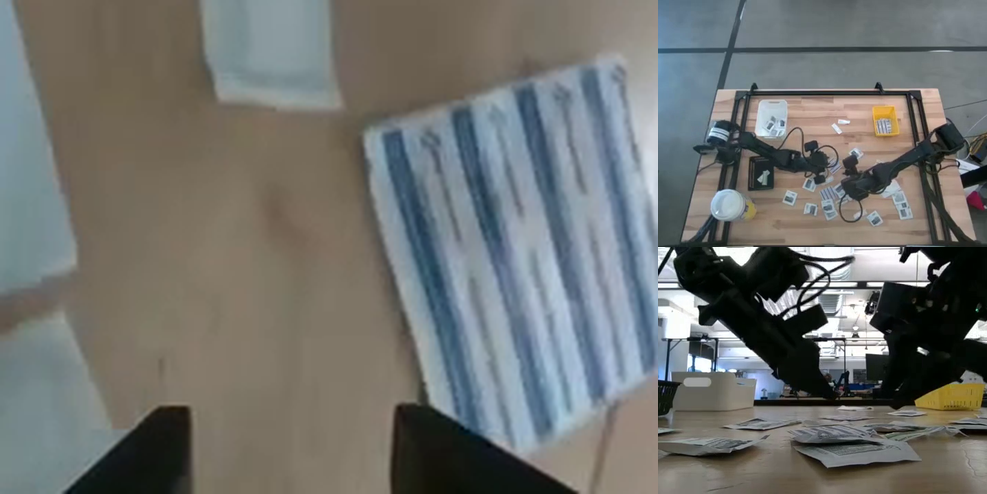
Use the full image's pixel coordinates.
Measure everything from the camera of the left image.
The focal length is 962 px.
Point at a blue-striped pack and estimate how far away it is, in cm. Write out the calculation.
Pixel: (524, 239)
Edges: (484, 91), (573, 426)
Size in the image = sqrt((573 - 484)^2 + (426 - 91)^2) = 347 px
Real size ≈ 6.0 cm
Distance = focal length * real size / size in the image = 962 * 6.0 / 347 = 16.6 cm
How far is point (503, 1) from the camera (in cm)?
16.2
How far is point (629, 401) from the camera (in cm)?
17.6
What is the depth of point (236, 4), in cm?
13.5
